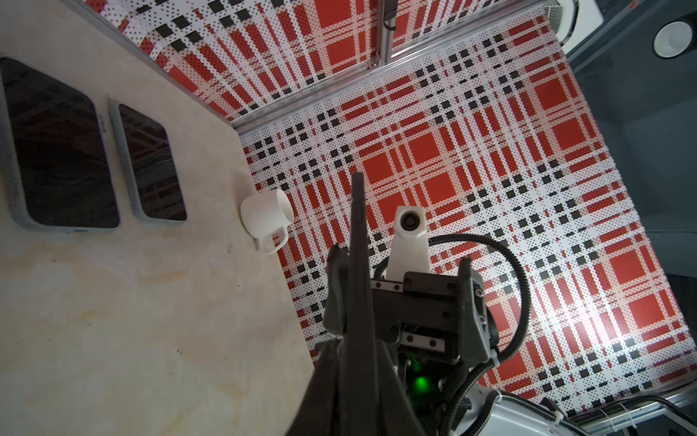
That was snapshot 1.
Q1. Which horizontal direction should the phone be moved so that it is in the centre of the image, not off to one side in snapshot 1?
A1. Right.

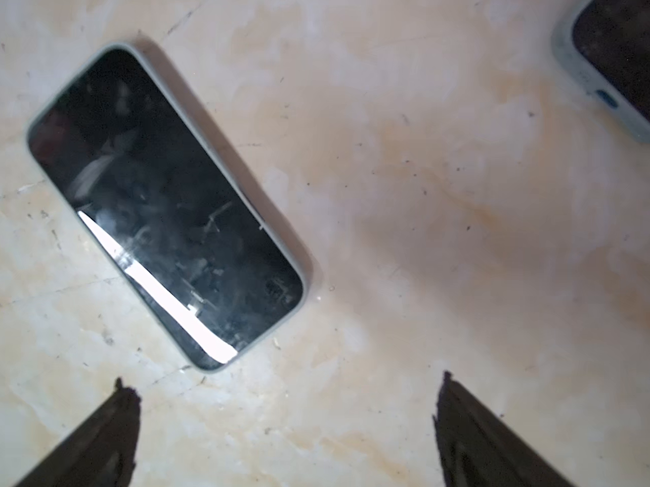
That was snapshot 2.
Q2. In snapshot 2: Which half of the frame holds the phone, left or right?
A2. Left.

